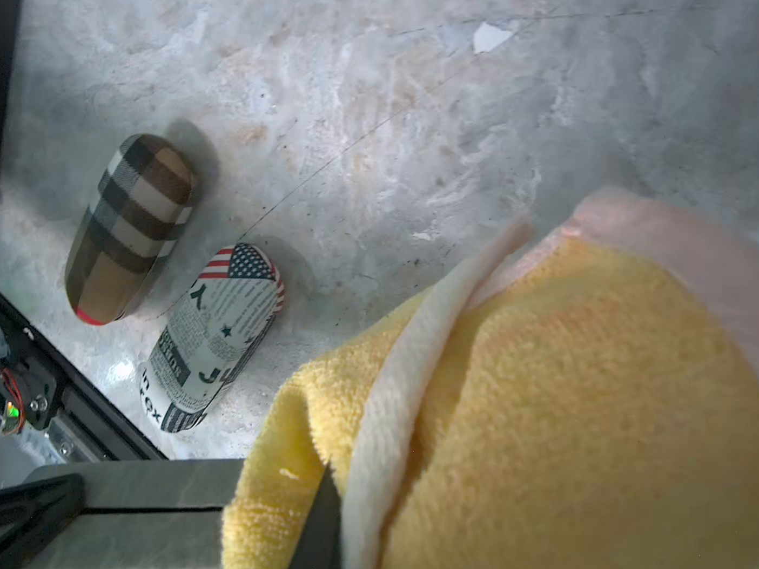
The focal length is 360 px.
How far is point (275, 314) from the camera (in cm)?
26.7
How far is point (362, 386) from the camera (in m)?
0.083
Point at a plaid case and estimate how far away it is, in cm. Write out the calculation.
Location: (134, 221)
Edge pixels: (87, 323), (169, 143)
Span in pixels = √((169 − 87)² + (323 − 143)²) = 198 px
Real span ≈ 15.7 cm
Distance from the camera = focal length × real span ÷ span in pixels = 360 × 15.7 ÷ 198 = 28.5 cm
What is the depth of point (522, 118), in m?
0.212
